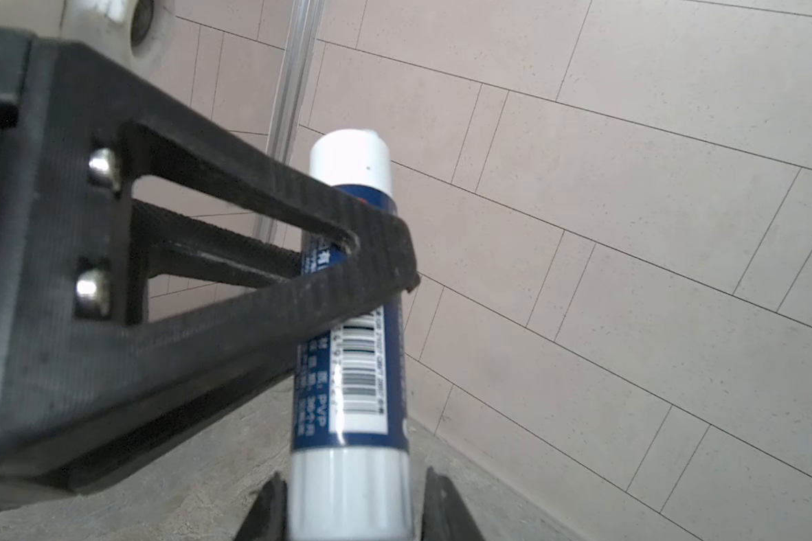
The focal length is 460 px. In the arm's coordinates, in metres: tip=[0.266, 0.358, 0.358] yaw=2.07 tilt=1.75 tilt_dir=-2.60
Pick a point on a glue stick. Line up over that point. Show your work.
Glue stick: at (352, 368)
Spot straight below the gripper: (350, 506)
Offset right in the picture ≈ -0.006 m
Offset up in the picture ≈ 0.006 m
Picture right, in the arm's axes = (cos(yaw), sin(yaw)) = (cos(2.07), sin(2.07)) = (-0.479, 0.878)
Picture up, in the arm's axes = (-sin(yaw), cos(yaw)) = (-0.878, -0.479)
Move = offset right × picture right + offset up × picture up = -0.006 × (-0.479, 0.878) + 0.006 × (-0.878, -0.479) = (-0.002, -0.008) m
New position = tip + move = (0.266, 0.358) + (-0.002, -0.008) = (0.264, 0.350) m
Length of the move = √((-0.002)² + (-0.008)²) = 0.008 m
Lined up before the move (within 0.02 m)? 0.008 < 0.02, so yes
